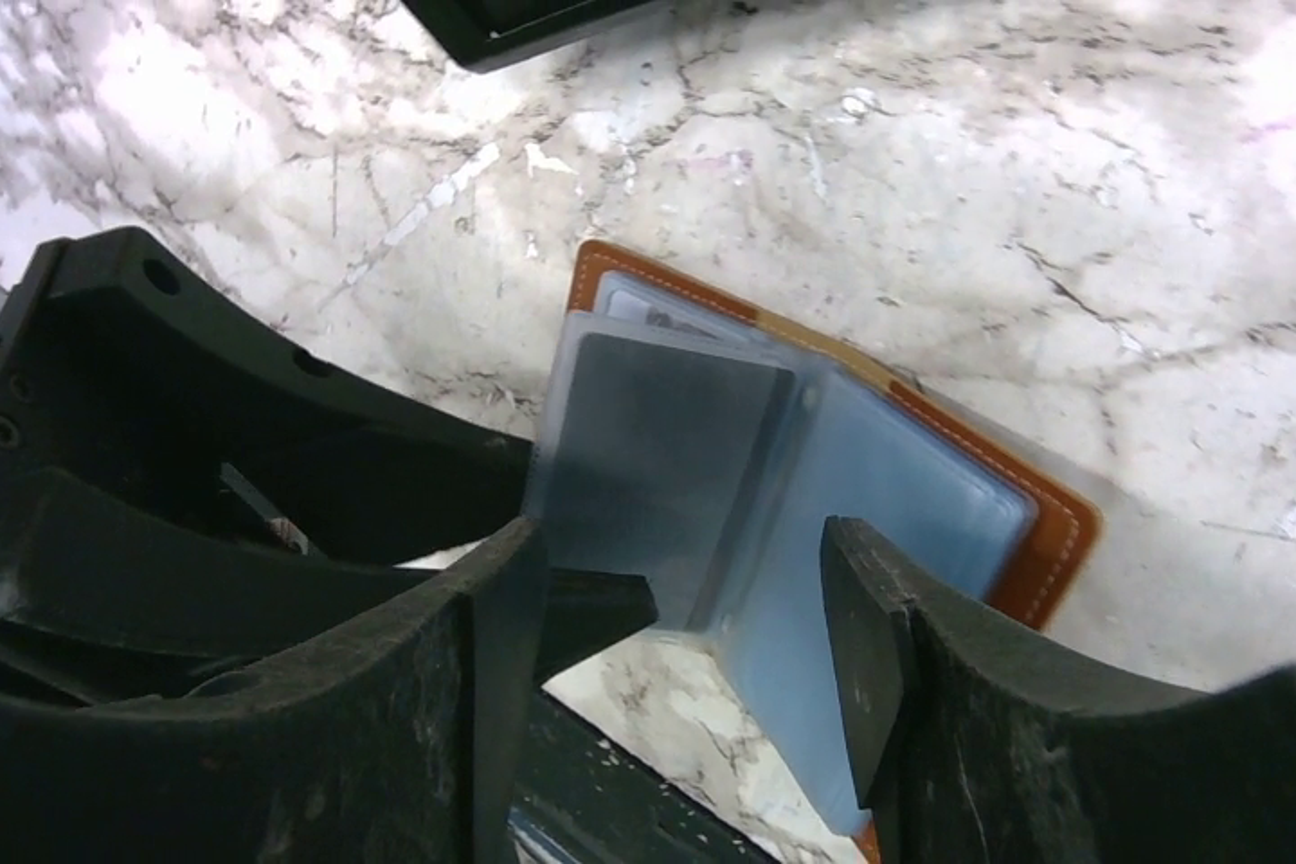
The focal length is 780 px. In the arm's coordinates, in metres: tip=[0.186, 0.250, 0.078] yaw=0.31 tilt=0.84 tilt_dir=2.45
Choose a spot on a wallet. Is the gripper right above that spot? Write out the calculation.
Wallet: at (729, 431)
Spot straight below the gripper: (801, 474)
Gap right in the image ~ -0.017 m
Gap up in the image ~ 0.011 m
Image right, in the arm's axes = (cos(yaw), sin(yaw)) = (cos(0.31), sin(0.31)) = (0.952, 0.305)
Image up, in the arm's axes = (-sin(yaw), cos(yaw)) = (-0.305, 0.952)
Move = gap right * image right + gap up * image up = -0.017 * (0.952, 0.305) + 0.011 * (-0.305, 0.952) = (-0.020, 0.005) m
New position = tip + move = (0.186, 0.250) + (-0.020, 0.005) = (0.166, 0.255) m
Distance to move = sqrt((-0.020)**2 + 0.005**2) = 0.021 m
Lined up (within 0.02 m)? 0.021 >= 0.02, so no
